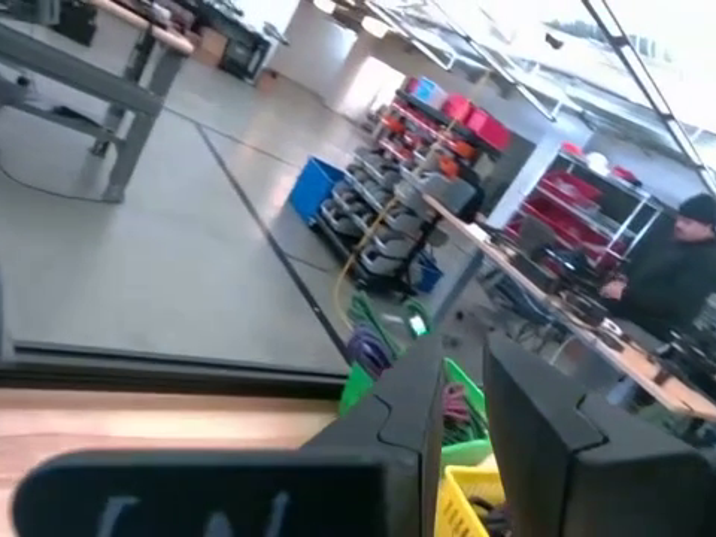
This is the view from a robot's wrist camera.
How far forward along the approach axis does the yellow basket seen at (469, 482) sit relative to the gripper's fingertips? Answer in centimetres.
18.9 cm
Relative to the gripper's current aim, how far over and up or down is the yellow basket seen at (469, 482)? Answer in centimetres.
right: 2.5 cm, down: 21.5 cm
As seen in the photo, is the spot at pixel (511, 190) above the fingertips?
yes
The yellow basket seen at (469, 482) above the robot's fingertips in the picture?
no
